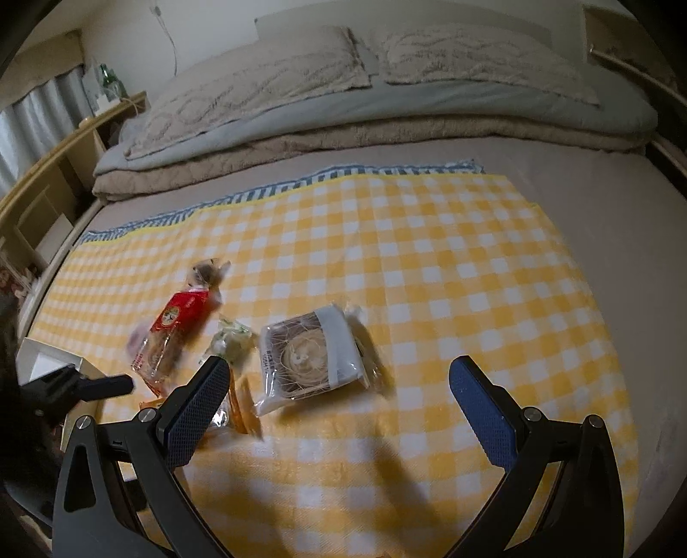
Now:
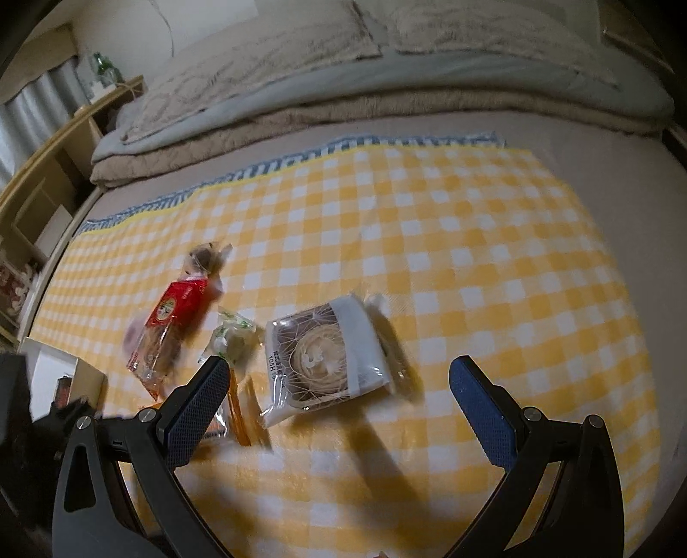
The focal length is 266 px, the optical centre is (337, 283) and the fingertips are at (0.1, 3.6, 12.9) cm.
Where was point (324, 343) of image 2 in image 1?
[310, 344]
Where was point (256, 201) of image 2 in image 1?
[253, 223]
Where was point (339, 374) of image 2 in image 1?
[322, 370]
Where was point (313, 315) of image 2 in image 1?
[300, 321]
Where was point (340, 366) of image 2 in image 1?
[322, 363]
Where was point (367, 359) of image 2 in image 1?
[345, 357]
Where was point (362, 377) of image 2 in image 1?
[340, 371]
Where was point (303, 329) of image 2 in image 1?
[292, 333]
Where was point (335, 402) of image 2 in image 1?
[318, 392]
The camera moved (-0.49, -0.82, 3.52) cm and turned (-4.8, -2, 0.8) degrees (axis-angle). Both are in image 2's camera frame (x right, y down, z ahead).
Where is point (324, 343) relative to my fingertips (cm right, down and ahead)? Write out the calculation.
In image 1: (310, 344)
Lens distortion: small
With the camera's turn undone = (310, 344) rotated by (4.8, 2, -0.8) degrees = (320, 321)
Disparity in y = 321 - 343 = -22 px
Pixels from centre = 321 - 283 = 38 px
Depth = (focal length * move down - pixels from centre * move ahead) / disparity = (266 * (-0.82) - 38 * 3.52) / (-22) = (-218.12 - 133.76) / (-22) = -351.88 / (-22) = 16.0 cm
Right of the camera = (x - centre x) * depth / focal length = (324 - 337) * 16.0 / 266 = -0.8 cm
Down from the camera = (y - centre y) * depth / focal length = (343 - 283) * 16.0 / 266 = 3.6 cm
From the fingertips = (right, down, depth) - fingertips = (-0.8, 3.6, 16.0) - (0.1, 3.6, 12.9) = (-0.9, 0.0, 3.1) cm
Between the fingers? no
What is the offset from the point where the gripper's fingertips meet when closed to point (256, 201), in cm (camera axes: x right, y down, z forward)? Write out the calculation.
In image 1: (253, 223)
Lens distortion: small
With the camera's turn undone = (253, 223) rotated by (4.8, 2, -0.8) degrees = (260, 201)
Disparity in x = 260 - 256 = 4 px, too small to triangulate
Depth by eye ≈ 30.8 cm
Right of the camera ≈ -10.0 cm
Down from the camera ≈ -10.2 cm
From the fingertips = (right, down, depth) - fingertips = (-10.0, -10.2, 30.8) - (0.1, 3.6, 12.9) = (-10.1, -13.8, 17.9) cm
Between the fingers? no
